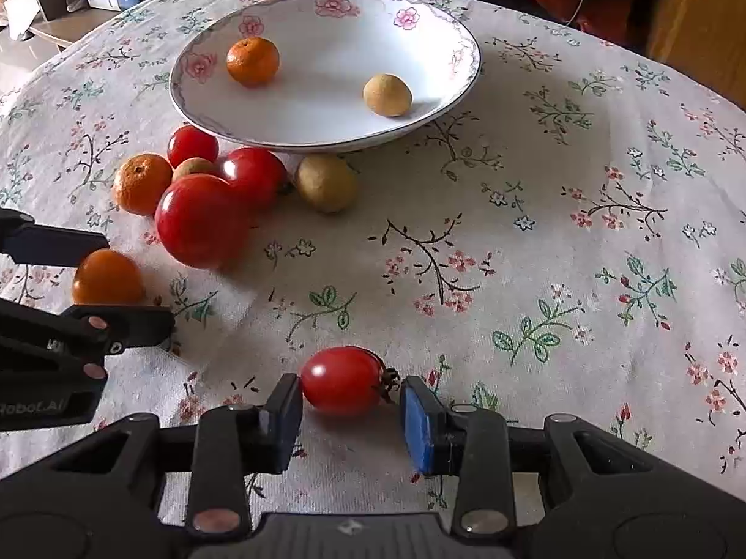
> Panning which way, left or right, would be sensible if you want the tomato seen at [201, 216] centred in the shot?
left
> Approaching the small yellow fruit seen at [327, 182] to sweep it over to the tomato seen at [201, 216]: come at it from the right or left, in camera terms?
right
